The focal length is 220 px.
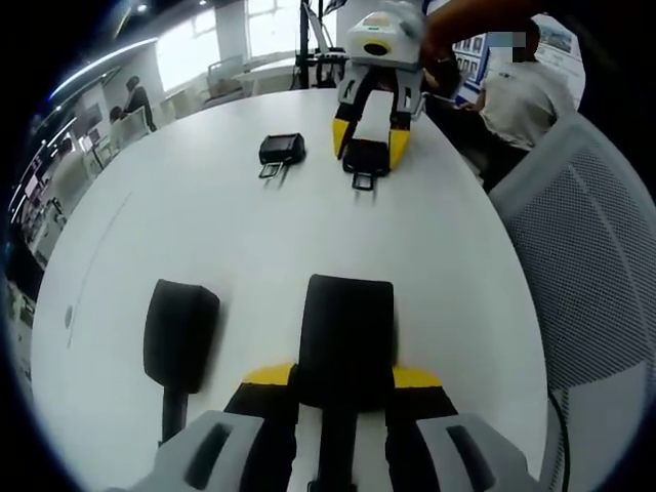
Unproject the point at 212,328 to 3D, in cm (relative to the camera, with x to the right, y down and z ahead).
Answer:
(-9.1, 4.5, 13.3)

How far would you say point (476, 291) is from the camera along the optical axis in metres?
0.150

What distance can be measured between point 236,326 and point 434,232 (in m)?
0.178

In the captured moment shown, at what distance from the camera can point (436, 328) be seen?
13.5 cm

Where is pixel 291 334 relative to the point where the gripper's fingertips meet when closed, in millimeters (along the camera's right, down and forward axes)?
(-34, -14, 18)

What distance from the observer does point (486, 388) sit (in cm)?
10.9

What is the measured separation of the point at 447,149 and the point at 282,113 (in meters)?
0.326

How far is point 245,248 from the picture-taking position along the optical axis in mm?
170

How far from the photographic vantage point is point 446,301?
0.146 metres

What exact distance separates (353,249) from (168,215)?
22.3 centimetres

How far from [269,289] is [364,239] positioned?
84 millimetres

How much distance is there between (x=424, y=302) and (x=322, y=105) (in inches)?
17.96

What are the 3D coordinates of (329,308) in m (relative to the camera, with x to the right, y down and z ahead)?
(-0.005, 0.022, 0.113)

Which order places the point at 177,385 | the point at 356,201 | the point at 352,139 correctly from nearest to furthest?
the point at 177,385, the point at 356,201, the point at 352,139

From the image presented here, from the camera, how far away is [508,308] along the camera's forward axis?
0.462 ft

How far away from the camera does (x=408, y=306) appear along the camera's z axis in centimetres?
14.4

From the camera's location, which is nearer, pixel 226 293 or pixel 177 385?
pixel 177 385

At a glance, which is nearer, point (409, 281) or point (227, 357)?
point (227, 357)

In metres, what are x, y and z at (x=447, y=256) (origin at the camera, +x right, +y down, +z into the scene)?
(0.091, -0.007, 0.168)

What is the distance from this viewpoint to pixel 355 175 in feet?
0.702

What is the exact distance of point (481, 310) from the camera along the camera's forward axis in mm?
141

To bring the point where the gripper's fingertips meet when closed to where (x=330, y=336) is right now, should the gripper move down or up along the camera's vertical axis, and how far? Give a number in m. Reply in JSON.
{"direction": "up", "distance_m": 0.023}

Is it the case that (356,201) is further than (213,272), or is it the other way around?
(356,201)

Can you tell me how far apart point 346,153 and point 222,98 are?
257.7cm

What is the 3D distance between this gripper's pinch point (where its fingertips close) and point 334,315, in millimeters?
34

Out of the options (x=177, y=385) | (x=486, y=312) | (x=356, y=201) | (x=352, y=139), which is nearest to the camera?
(x=177, y=385)

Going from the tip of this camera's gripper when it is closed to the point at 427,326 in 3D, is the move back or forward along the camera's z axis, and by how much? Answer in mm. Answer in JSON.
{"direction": "forward", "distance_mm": 21}
